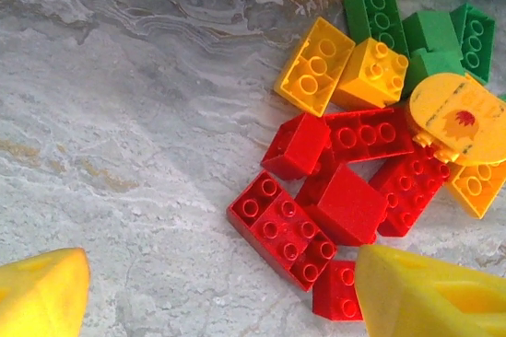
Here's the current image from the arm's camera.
Q1. Looking at the image, is the green brick at [427, 63] situated on the gripper's left or right?
A1. right

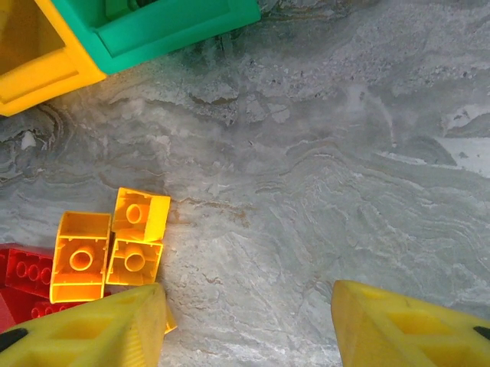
Q2. Looking at the image, is the yellow bin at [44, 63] situated on the gripper's left or right?
A2. left

